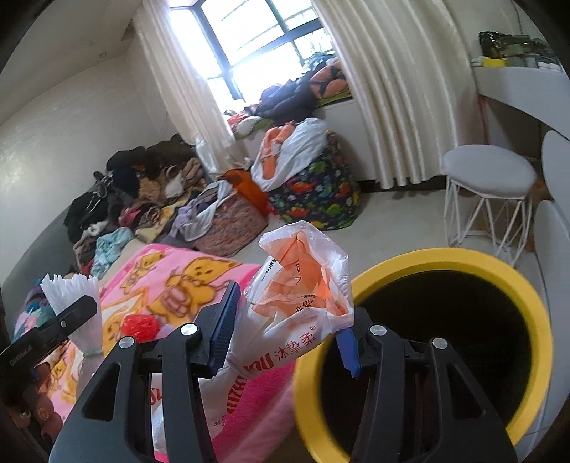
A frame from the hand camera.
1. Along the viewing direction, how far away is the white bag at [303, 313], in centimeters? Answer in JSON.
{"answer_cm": 8.2}
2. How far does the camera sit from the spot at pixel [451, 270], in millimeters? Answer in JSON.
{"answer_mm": 203}
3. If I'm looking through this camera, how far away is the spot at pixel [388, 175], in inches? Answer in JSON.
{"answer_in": 43.0}
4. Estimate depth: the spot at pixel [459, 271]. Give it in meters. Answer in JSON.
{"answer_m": 0.197}
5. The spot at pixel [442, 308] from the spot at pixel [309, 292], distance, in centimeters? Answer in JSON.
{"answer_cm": 25.1}
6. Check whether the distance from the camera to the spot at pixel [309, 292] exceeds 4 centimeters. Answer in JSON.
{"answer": true}
